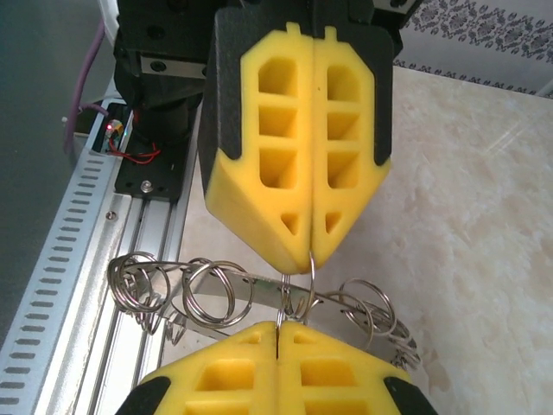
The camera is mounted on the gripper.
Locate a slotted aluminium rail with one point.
x=69, y=259
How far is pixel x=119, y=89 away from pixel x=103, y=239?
Approx. 6.0 inches.
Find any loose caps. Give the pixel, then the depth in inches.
Can't see any loose caps.
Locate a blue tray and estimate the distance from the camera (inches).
Can't see any blue tray.
